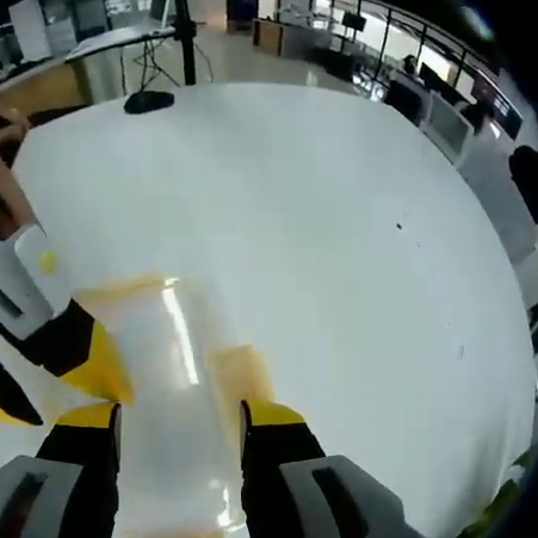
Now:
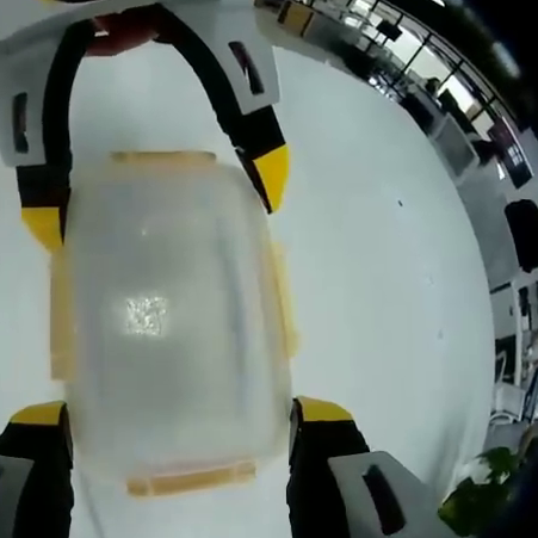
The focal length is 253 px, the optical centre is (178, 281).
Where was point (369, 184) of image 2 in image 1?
[361, 218]
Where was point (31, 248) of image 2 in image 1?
hidden
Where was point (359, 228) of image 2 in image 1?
[353, 277]
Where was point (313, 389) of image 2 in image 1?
hidden
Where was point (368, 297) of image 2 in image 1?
[366, 351]
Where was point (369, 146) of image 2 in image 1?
[357, 170]
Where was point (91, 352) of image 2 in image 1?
hidden
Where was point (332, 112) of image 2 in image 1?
[313, 145]
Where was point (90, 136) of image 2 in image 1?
[75, 243]
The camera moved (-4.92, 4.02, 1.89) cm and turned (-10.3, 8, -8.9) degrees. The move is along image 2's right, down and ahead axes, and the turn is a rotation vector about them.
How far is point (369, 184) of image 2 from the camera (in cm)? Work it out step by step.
Same point in image 1: (361, 218)
Lens distortion: too large to triangulate
Depth by eye ≈ 25.8 cm
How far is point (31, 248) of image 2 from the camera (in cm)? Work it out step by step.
Same point in image 1: hidden, so can't triangulate
Depth by eye ≈ 18.2 cm
